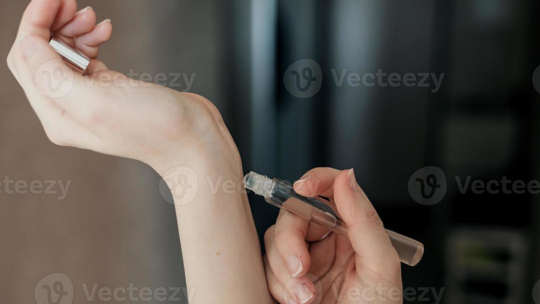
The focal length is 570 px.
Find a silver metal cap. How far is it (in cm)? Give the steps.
Position in the image: (71, 55)
Edge pixels: (51, 39), (87, 67)
Size in the image = sqrt((87 - 51)**2 + (67 - 39)**2) = 46 px
Actual size ~ 3.1 cm
Distance from the camera = focal length * actual size / size in the image = 570 * 3.1 / 46 = 38.4 cm
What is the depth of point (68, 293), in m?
0.524
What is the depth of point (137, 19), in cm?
60.3
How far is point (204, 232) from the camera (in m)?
0.418
